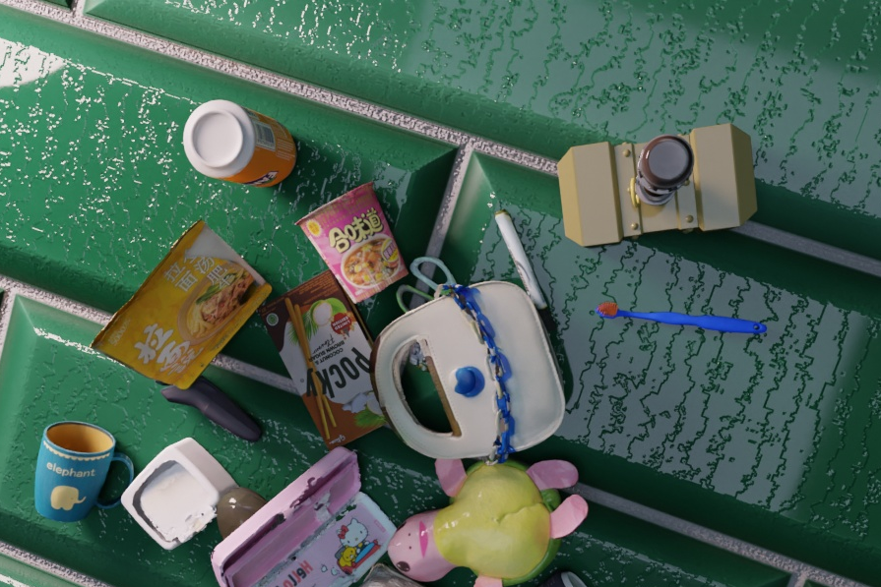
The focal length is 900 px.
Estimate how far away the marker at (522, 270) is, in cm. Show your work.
Edge pixels: (499, 210), (551, 331)
Real size across the line of sight ≈ 14.7 cm
Apparent size = √((551 - 499)² + (331 - 210)²) = 132 px
Depth = focal length × real size / apparent size = 900 × 14.7 / 132 = 100.2 cm
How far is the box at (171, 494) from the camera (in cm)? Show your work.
Edge pixels: (143, 529), (214, 457)
Real size across the line of sight ≈ 12.1 cm
Apparent size = √((214 - 143)² + (529 - 457)²) = 101 px
Depth = focal length × real size / apparent size = 900 × 12.1 / 101 = 107.8 cm
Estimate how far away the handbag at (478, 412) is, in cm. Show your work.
Edge pixels: (372, 374), (559, 374)
Real size across the line of sight ≈ 20.0 cm
Apparent size = 559 - 372 = 187 px
Depth = focal length × real size / apparent size = 900 × 20.0 / 187 = 96.3 cm
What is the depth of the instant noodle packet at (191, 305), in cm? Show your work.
Edge pixels: (238, 253), (135, 370)
Real size across the line of sight ≈ 16.5 cm
Apparent size = √((238 - 135)² + (370 - 253)²) = 156 px
Depth = focal length × real size / apparent size = 900 × 16.5 / 156 = 95.2 cm
